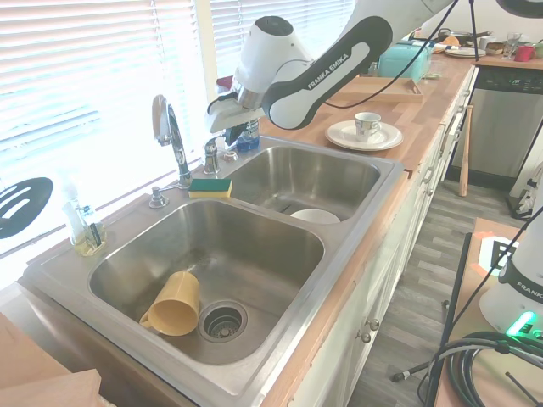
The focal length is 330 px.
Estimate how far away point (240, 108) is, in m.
0.74
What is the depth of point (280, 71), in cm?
65.2
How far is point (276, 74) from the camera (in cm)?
67.0
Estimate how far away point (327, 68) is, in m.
0.55
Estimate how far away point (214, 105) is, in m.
0.70
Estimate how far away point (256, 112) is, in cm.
80.5
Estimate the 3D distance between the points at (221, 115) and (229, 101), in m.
0.04
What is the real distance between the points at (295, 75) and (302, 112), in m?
0.07
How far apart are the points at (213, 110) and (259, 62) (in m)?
0.14
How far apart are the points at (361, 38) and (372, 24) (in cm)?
2.4
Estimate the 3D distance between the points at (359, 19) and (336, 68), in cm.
7.5
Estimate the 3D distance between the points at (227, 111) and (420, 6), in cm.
40.2
